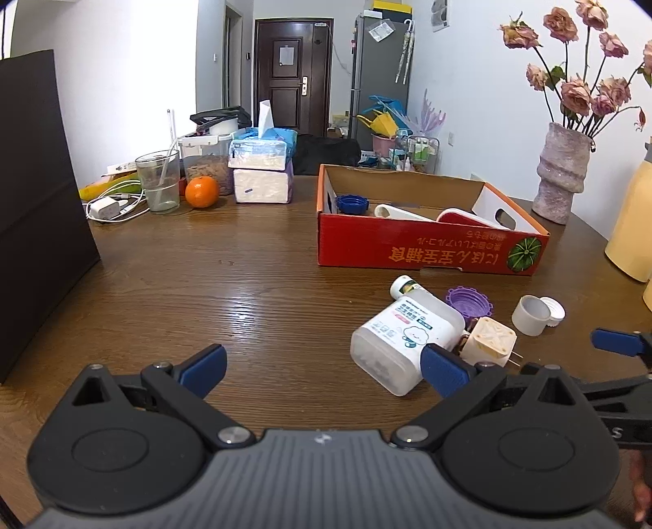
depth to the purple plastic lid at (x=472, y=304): 30.6 centimeters
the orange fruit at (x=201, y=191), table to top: 4.8 centimeters
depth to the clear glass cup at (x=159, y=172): 45.9 centimeters
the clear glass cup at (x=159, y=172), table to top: 10.1 centimeters
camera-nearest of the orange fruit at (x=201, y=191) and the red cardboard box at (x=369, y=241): the red cardboard box
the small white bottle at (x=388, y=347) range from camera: 21.9 centimeters
